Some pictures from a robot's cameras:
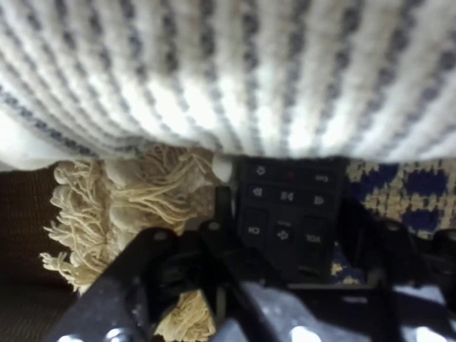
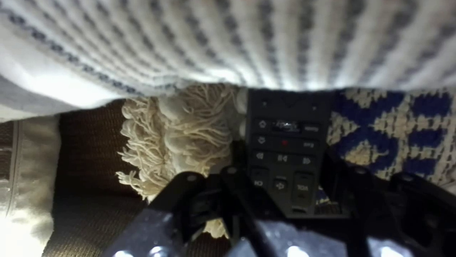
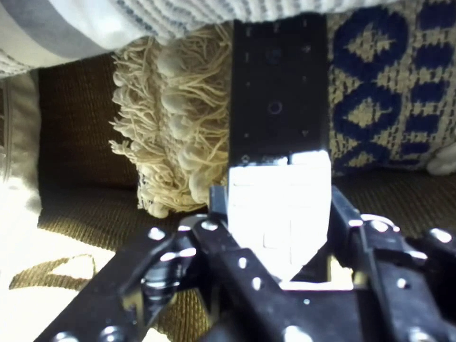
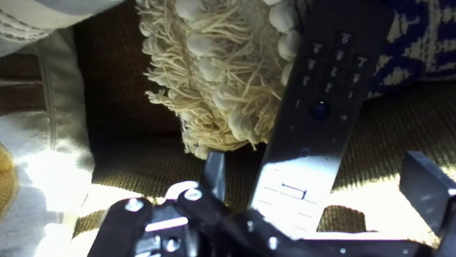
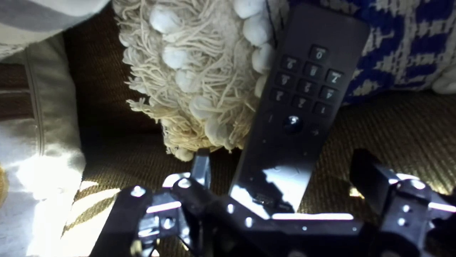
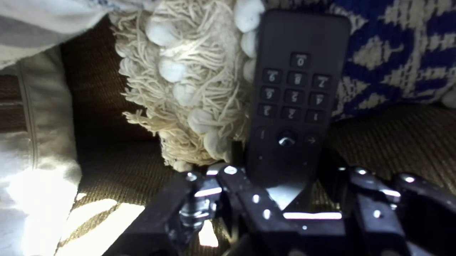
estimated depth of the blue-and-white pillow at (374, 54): 15.0 cm
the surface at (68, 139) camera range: 23.3 cm
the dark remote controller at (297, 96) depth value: 13.5 cm
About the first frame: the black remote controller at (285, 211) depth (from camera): 16.3 cm
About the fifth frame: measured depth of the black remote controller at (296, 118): 14.8 cm
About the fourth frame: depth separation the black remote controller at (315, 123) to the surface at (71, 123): 7.9 cm
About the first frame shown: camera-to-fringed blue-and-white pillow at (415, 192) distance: 17.9 cm
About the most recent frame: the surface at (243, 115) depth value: 17.3 cm
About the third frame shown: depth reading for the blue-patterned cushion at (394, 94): 21.7 cm
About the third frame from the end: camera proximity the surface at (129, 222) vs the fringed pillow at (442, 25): the surface at (129, 222)
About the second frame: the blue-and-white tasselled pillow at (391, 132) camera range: 15.8 cm
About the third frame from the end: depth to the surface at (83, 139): 27.9 cm
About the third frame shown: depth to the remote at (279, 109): 15.1 cm
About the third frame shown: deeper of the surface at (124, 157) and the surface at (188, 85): the surface at (124, 157)
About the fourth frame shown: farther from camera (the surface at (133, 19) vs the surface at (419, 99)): the surface at (133, 19)
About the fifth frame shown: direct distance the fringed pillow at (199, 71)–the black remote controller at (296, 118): 6.9 cm
